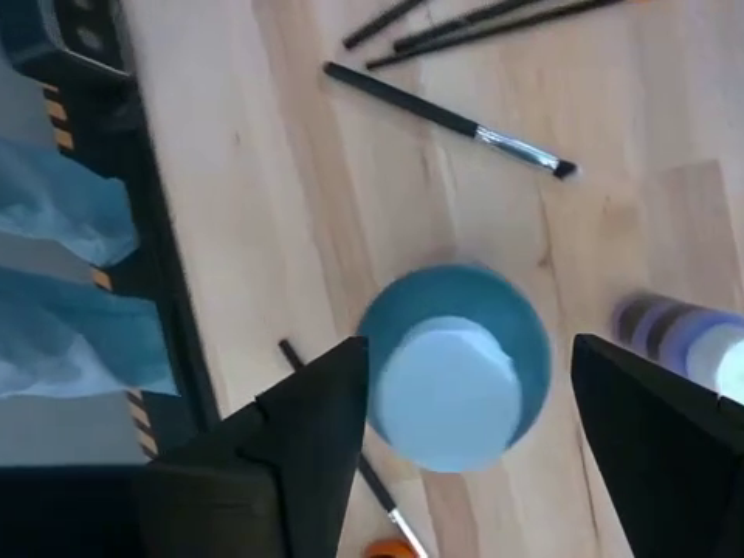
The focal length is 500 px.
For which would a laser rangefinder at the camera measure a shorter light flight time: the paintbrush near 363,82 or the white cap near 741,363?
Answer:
the white cap
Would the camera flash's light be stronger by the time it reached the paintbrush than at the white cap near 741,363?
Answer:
no
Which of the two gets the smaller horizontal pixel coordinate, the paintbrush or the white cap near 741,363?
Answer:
the paintbrush
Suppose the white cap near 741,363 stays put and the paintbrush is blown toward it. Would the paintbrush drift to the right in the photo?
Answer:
yes
